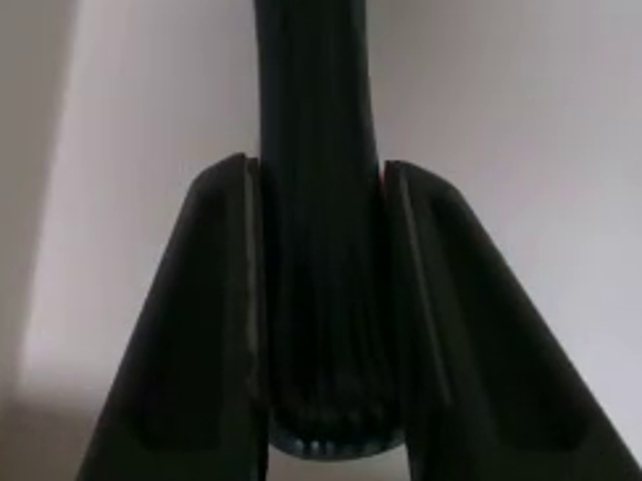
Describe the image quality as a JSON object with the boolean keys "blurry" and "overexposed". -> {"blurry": true, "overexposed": false}
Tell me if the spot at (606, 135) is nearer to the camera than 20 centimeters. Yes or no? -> no
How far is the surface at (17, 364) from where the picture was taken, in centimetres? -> 42.1 centimeters
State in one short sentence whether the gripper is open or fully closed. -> The gripper is partly open, with a dark object between its fingers.
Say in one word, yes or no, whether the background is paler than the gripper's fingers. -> Yes
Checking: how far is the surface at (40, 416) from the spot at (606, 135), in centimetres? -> 30.8 centimeters
